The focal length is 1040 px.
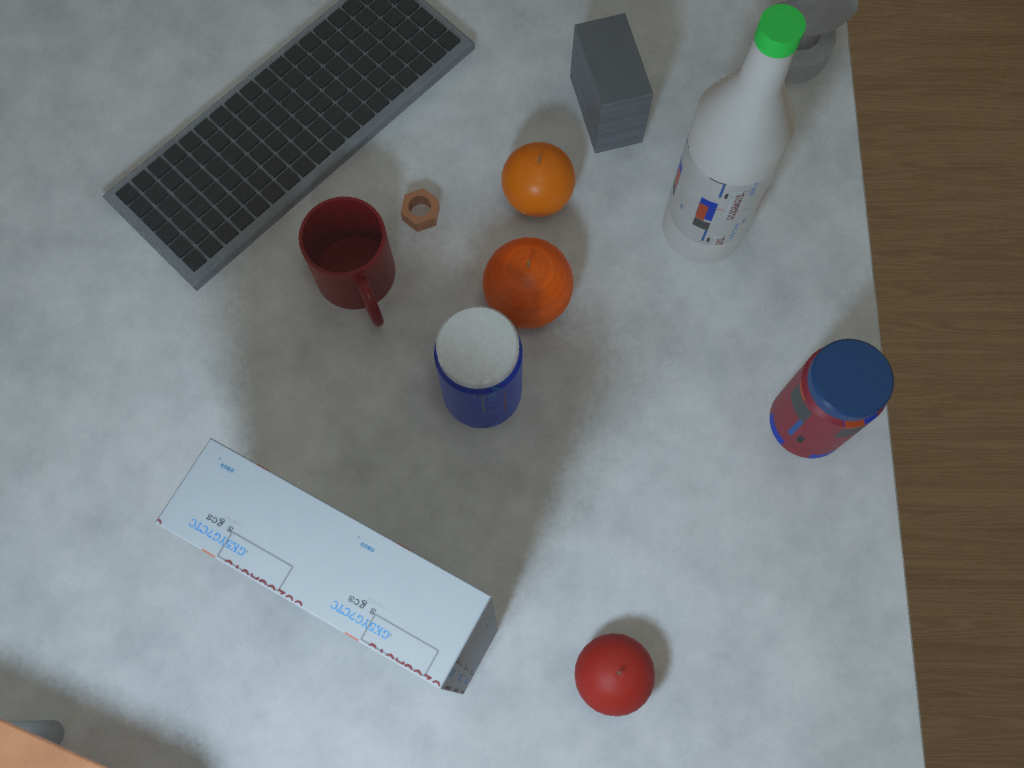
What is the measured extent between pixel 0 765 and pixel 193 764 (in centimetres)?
15.9

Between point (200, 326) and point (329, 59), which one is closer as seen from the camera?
point (200, 326)

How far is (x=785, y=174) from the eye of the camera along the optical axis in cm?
98.6

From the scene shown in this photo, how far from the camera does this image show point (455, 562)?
2.883 ft

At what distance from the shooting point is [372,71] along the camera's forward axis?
1.004m

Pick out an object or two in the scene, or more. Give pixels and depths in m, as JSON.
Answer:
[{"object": "jar", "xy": [479, 366], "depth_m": 0.796}]

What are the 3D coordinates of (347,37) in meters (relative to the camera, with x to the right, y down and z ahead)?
(-0.160, -0.337, 1.015)

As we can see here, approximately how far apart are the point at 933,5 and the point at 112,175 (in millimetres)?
1706

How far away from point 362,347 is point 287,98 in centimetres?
25.7

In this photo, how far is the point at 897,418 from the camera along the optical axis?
181.0 centimetres

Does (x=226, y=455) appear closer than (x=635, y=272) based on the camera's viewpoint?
Yes

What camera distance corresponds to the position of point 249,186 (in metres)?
0.964

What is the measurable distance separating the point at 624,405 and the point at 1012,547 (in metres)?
1.134

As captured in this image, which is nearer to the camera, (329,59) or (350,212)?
(350,212)

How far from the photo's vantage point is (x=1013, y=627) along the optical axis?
67.13 inches

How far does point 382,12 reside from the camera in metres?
1.020

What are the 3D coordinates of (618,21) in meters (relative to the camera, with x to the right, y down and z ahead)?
(0.096, -0.326, 0.939)

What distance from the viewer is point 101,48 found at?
1.028m
